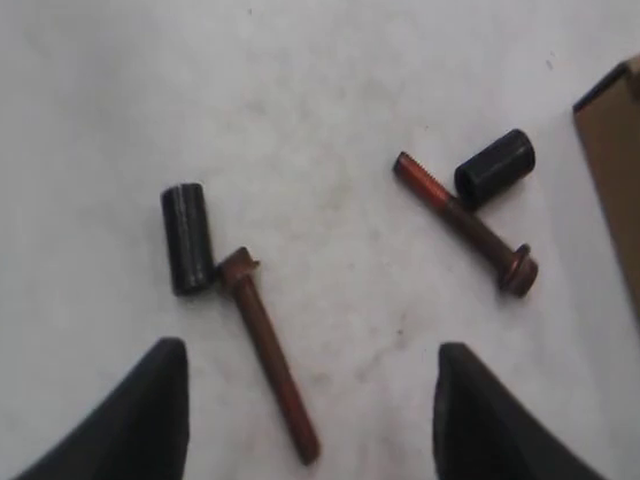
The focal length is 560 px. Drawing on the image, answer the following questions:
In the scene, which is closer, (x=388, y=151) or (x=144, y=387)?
(x=144, y=387)

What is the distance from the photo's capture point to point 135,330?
0.706ft

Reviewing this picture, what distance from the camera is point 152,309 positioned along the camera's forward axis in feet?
0.709

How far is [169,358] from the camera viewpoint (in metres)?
0.109

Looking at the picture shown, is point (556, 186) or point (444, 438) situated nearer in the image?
point (444, 438)

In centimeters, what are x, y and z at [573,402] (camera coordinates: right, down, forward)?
(9.7, 6.2, 22.3)

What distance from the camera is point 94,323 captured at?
214 millimetres

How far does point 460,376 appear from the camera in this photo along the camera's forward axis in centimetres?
10.6

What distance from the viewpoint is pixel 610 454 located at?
221 millimetres

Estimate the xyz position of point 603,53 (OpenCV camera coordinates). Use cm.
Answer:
(12.0, -7.9, 23.8)

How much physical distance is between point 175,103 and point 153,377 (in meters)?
0.148

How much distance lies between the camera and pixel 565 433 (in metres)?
0.221

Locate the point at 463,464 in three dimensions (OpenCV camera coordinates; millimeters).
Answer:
(25, 40, 103)

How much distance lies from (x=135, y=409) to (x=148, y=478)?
0.042 feet

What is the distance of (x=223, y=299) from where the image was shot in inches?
8.56

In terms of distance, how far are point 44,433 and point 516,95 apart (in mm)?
223

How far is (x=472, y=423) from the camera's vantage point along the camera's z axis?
98 mm

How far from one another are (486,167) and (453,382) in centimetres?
12.9

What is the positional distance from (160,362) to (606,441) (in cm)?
18.7

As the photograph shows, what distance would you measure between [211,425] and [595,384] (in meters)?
0.147

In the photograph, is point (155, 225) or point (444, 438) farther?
point (155, 225)
